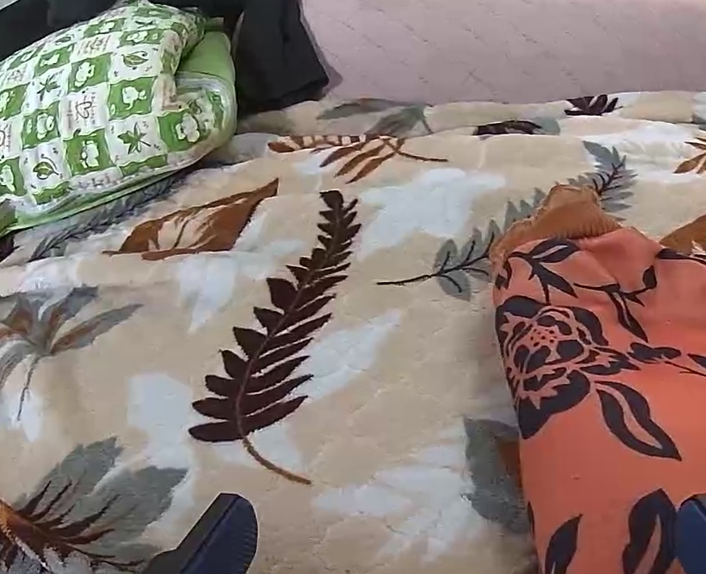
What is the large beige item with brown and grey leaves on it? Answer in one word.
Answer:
Blanket
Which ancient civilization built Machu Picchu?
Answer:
The Inca
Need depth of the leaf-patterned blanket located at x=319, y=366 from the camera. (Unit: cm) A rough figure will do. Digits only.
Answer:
25
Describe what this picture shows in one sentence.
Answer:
A beige blanket with brown and grey leaves is spread out, with a green and white checked item at the upper left, an orange fabric item with black flowers on the right, and dark gripper tips at the bottom edge.
